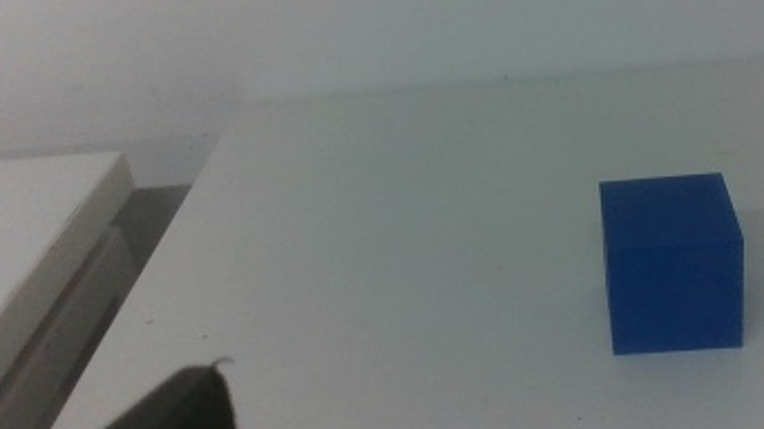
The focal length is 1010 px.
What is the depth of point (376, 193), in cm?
53.5
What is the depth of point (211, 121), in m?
0.658
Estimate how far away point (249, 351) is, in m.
0.430
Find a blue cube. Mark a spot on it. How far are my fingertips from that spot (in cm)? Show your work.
Where the fingertips would meet: at (554, 420), depth ≈ 11.9 cm
Blue cube: at (673, 237), depth ≈ 37.1 cm
Forward = object depth - fingertip depth = 37.1 - 11.9 = 25.2 cm
Right of the fingertips ≈ 5.2 cm
Down from the fingertips ≈ -0.6 cm
Distance = sqrt(forward^2 + right^2 + down^2) = sqrt(25.2^2 + 5.2^2 + (-0.6)^2) = 25.7 cm
